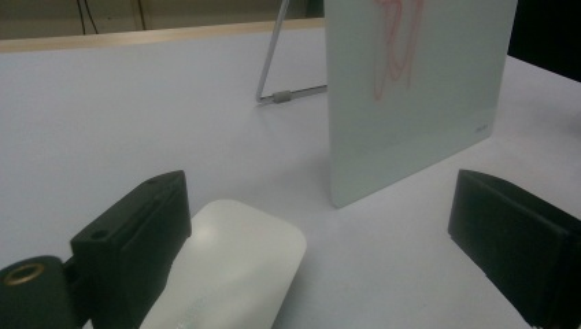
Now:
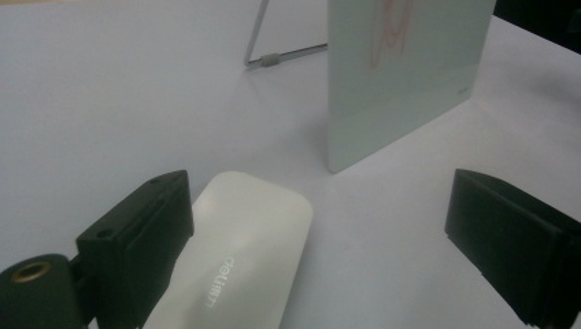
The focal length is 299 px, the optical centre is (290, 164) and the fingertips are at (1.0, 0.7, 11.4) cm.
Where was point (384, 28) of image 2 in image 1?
[387, 60]
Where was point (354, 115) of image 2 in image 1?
[357, 148]
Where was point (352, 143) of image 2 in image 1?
[357, 177]
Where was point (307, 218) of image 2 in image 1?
[300, 250]
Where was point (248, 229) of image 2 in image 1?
[235, 259]
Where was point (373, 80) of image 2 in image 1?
[377, 112]
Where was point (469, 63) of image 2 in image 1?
[486, 101]
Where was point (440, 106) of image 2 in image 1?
[456, 143]
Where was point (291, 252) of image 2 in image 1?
[278, 285]
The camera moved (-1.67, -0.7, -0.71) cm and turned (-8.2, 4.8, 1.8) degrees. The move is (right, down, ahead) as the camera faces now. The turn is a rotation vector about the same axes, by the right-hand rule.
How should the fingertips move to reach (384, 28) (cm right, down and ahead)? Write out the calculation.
Same point in image 1: (387, 60)
Lens distortion: small
With the camera's turn undone = (387, 60) rotated by (8.2, -4.8, -1.8) degrees = (361, 10)
Disparity in x = 361 - 384 = -23 px
Pixels from centre = 361 - 290 = 71 px
Depth = (focal length × move right - pixels from centre × move ahead) / disparity = (299 × (-1.67) - 71 × (-0.71)) / (-23) = (-499.33 - (-50.41)) / (-23) = -448.92 / (-23) = 19.5 cm
Right of the camera = (x - centre x) × depth / focal length = (384 - 290) × 19.5 / 299 = 6.1 cm
Down from the camera = (y - centre y) × depth / focal length = (28 - 164) × 19.5 / 299 = -8.9 cm
From the fingertips = (right, down, depth) - fingertips = (6.1, -8.9, 19.5) - (1.0, 0.7, 11.4) = (5.1, -9.6, 8.1) cm
Is that point where the fingertips would close? no
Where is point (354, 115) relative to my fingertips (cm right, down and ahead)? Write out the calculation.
Same point in image 1: (357, 148)
Lens distortion: small
With the camera's turn undone = (357, 148) rotated by (8.2, -4.8, -1.8) degrees = (331, 103)
Disparity in x = 331 - 354 = -23 px
Pixels from centre = 331 - 290 = 41 px
Depth = (focal length × move right - pixels from centre × move ahead) / disparity = (299 × (-1.67) - 41 × (-0.71)) / (-23) = (-499.33 - (-29.11)) / (-23) = -470.22 / (-23) = 20.4 cm
Right of the camera = (x - centre x) × depth / focal length = (354 - 290) × 20.4 / 299 = 4.4 cm
Down from the camera = (y - centre y) × depth / focal length = (115 - 164) × 20.4 / 299 = -3.3 cm
From the fingertips = (right, down, depth) - fingertips = (4.4, -3.3, 20.4) - (1.0, 0.7, 11.4) = (3.4, -4.0, 9.0) cm
Is that point where the fingertips would close? no
